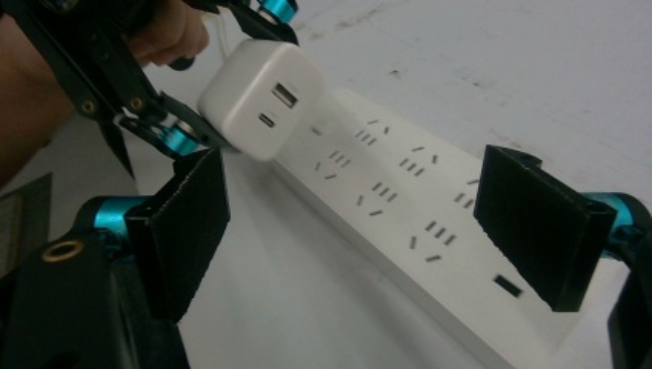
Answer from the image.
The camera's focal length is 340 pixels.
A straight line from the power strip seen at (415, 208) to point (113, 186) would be 158.6 centimeters long.
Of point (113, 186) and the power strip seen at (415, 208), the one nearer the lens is the power strip seen at (415, 208).
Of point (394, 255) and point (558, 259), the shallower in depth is point (558, 259).
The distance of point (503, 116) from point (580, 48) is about 10.7 centimeters.
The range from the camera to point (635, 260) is 6.7 centimeters.
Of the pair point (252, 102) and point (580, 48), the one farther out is point (580, 48).
